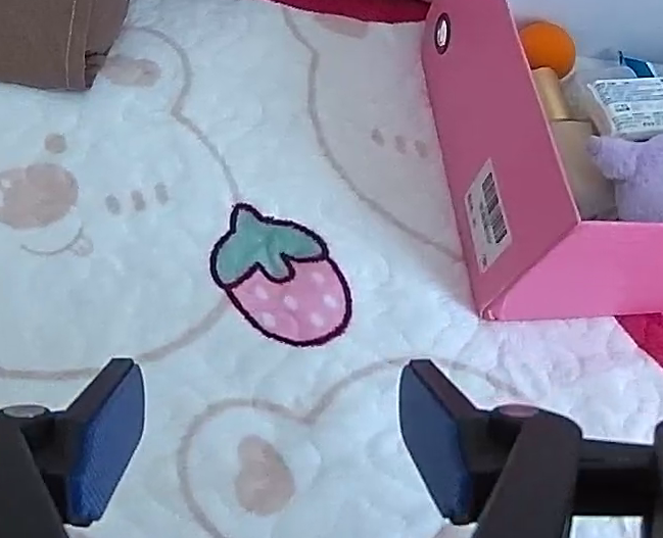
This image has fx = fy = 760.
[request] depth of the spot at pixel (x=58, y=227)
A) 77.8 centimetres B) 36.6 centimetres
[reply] B
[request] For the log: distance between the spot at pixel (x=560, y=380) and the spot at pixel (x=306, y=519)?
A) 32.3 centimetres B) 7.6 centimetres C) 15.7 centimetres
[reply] C
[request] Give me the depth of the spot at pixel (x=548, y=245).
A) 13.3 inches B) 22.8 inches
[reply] A
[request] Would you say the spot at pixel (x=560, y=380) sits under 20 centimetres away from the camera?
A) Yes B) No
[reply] B
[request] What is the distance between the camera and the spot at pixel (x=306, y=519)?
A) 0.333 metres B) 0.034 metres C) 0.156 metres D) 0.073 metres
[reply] A
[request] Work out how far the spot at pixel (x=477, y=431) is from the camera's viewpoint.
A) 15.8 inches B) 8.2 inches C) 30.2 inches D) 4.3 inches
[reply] D
